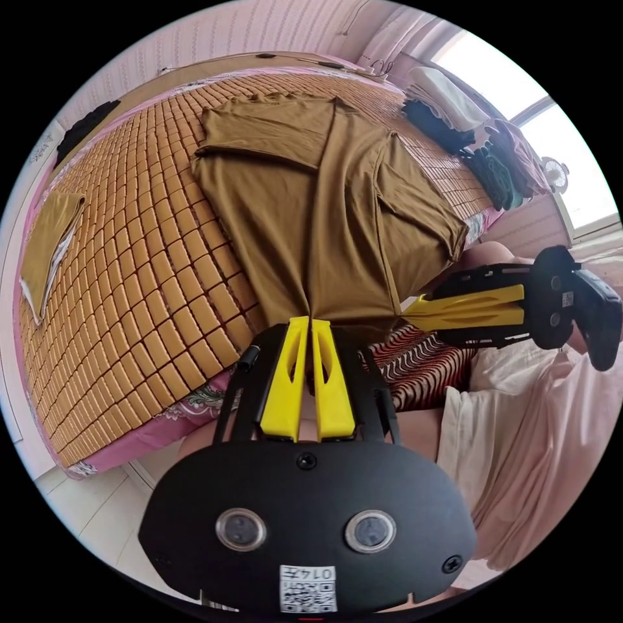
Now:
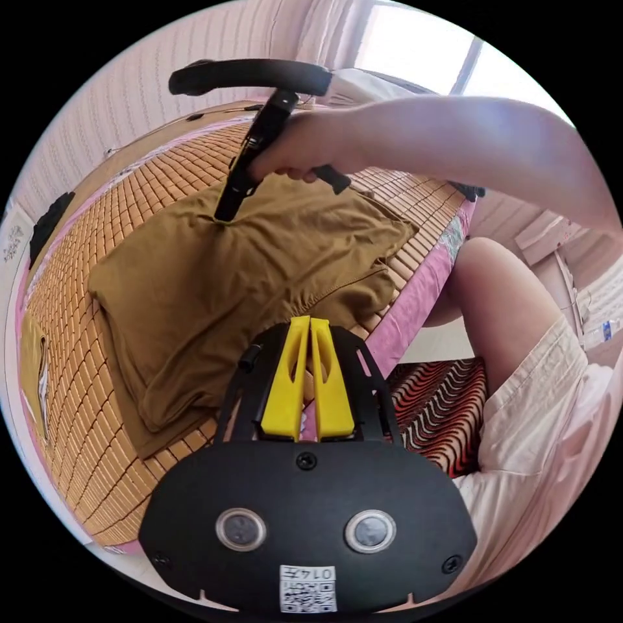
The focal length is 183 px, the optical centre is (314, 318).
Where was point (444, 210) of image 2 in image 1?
[473, 204]
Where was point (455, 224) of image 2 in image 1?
[478, 218]
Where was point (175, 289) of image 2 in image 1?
[288, 172]
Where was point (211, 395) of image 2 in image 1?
[315, 247]
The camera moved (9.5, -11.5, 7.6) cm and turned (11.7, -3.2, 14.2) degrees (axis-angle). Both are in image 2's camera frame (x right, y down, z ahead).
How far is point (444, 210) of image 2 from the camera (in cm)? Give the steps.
Same point in image 1: (473, 204)
Lens distortion: too large to triangulate
Depth by eye ~ 34.3 cm
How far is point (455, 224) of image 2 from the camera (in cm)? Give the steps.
Same point in image 1: (478, 218)
Lens distortion: too large to triangulate
Depth by eye ~ 33.7 cm
